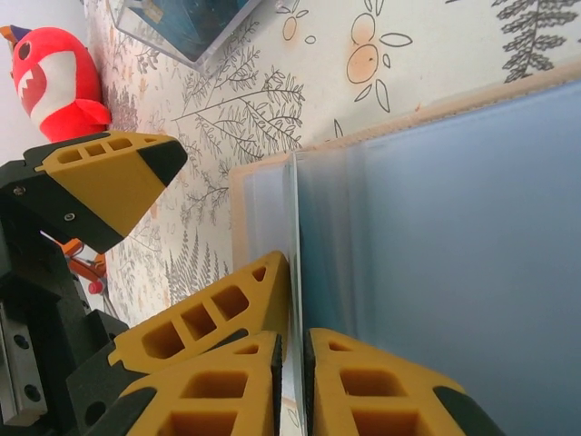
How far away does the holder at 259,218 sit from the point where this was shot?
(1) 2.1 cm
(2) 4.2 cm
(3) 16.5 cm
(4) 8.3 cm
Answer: 3
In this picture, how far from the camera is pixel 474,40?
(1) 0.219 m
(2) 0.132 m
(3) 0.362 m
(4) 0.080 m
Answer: 4
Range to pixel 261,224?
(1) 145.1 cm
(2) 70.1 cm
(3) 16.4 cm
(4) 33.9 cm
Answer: 3
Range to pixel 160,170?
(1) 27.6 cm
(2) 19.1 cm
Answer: 2
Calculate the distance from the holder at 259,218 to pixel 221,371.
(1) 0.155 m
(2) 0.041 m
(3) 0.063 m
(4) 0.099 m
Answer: 4
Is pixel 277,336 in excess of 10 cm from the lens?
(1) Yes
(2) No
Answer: 2
